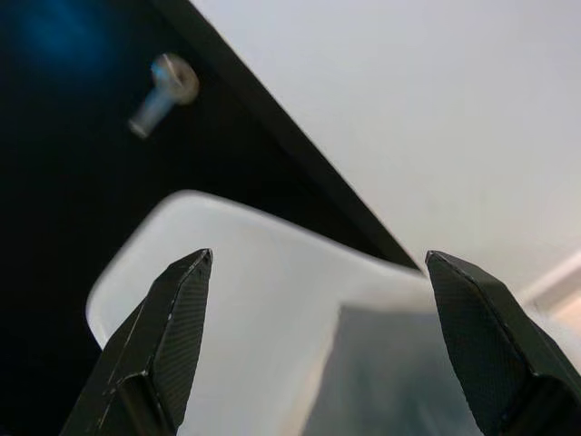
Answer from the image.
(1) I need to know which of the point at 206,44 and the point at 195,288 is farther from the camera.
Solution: the point at 206,44
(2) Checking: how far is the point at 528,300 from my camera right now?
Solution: 32.6 in
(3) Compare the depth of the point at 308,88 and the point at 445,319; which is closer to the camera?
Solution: the point at 445,319
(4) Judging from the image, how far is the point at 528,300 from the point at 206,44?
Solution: 33.3 in
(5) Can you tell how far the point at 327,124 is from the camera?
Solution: 21.7 in
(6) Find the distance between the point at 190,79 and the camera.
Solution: 20.3 in
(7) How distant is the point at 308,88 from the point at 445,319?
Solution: 18.4 in
